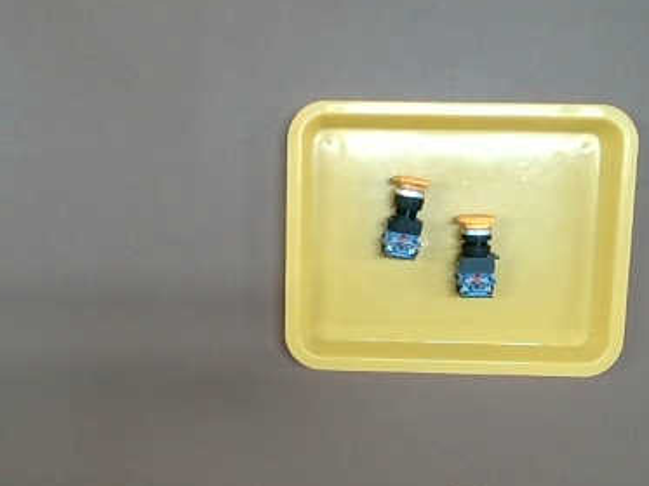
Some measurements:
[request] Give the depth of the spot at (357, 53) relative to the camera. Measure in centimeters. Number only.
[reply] 67.1
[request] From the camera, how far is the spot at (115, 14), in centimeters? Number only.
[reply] 66.9
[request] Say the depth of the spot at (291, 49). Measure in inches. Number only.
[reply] 26.4
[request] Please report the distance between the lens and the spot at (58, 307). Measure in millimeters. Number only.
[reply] 696
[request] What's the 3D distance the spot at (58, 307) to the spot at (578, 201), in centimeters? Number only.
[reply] 54.5
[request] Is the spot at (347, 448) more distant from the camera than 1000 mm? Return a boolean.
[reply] False
